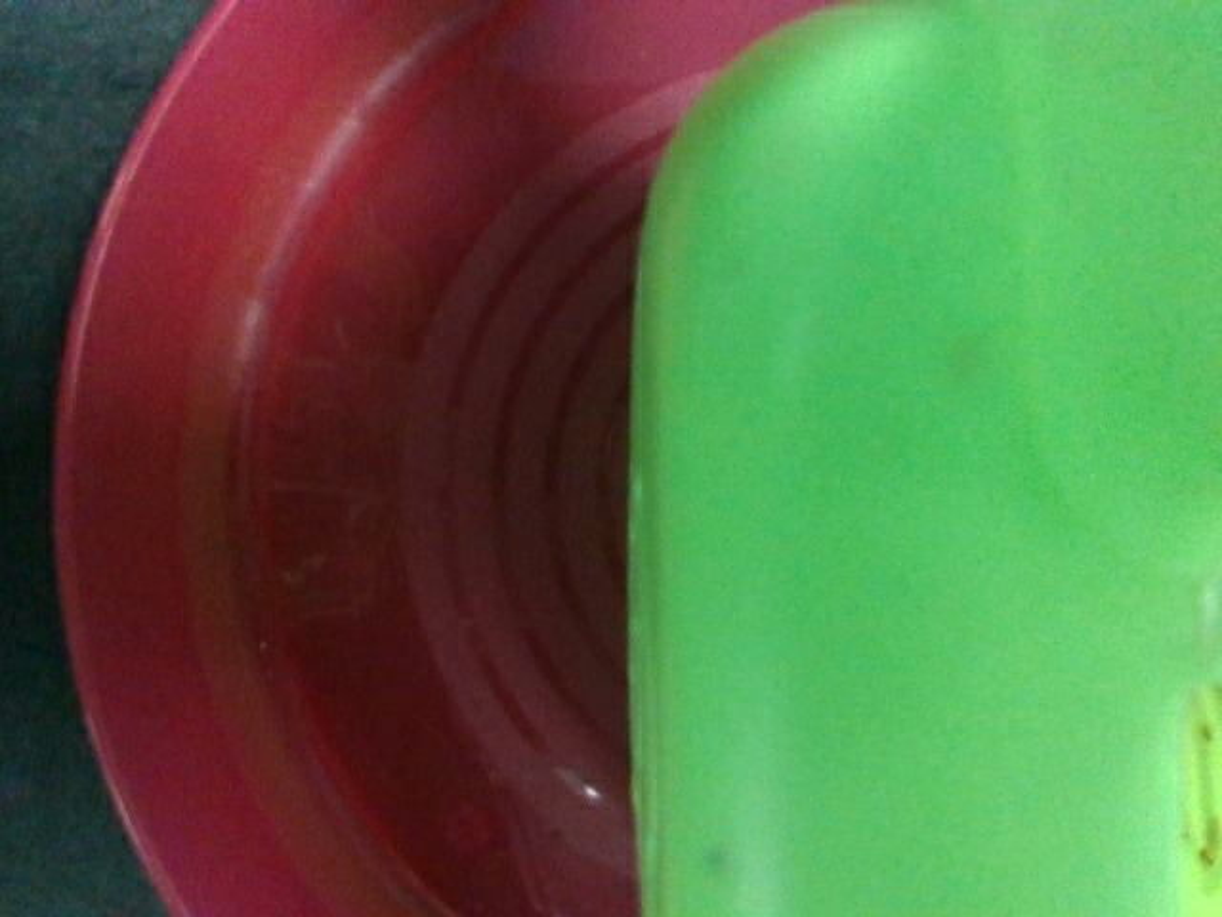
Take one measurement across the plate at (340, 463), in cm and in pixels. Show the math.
True size ≈ 6.8 cm
Edges: (66, 374), (626, 485)
Apparent size = √((626 - 66)² + (485 - 374)²) = 571 px
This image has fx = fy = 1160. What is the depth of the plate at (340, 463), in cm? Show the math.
Depth = focal length × true size / apparent size = 1160 × 6.8 / 571 = 13.8 cm
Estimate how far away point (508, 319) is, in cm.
15.1
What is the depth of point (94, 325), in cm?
13.6
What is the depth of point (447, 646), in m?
0.15
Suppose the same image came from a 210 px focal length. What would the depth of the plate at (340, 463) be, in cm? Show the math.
Depth = focal length × true size / apparent size = 210 × 6.8 / 571 = 2.5 cm
